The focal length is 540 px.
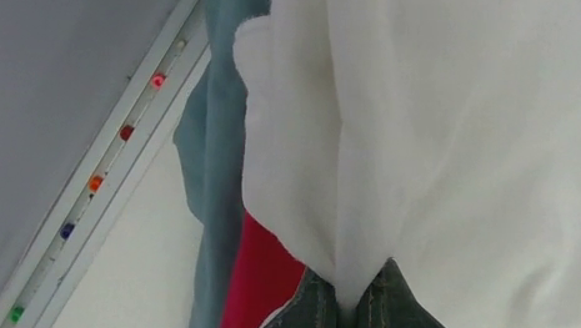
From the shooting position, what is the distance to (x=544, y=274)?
0.21 m

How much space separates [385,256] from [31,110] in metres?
0.23

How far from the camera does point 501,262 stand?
20.3 centimetres

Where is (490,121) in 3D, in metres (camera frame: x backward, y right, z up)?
(-0.190, 0.073, 0.016)

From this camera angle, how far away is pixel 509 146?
0.20 m

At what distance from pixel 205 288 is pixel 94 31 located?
0.460 ft

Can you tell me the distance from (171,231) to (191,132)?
7.8 cm

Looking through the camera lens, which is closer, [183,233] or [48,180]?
[183,233]

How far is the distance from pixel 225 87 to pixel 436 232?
101 mm

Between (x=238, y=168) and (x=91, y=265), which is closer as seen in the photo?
(x=238, y=168)

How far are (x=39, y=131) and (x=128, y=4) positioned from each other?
81 millimetres

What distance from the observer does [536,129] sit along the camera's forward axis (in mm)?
197

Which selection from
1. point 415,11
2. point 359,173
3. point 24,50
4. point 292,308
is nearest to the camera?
point 292,308

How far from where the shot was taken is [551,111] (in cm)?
19.8

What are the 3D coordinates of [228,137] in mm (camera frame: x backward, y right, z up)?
(-223, -24, 10)

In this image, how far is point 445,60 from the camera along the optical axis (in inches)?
6.96

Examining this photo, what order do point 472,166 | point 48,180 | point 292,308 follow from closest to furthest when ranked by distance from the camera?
point 292,308 < point 472,166 < point 48,180

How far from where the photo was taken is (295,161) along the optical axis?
0.13 metres

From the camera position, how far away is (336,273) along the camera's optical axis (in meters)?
0.12

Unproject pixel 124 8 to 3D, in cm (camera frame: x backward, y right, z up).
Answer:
(-29.4, -8.3, 7.9)

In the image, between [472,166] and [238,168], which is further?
[238,168]

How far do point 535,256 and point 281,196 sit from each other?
0.13 m

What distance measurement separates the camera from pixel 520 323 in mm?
206
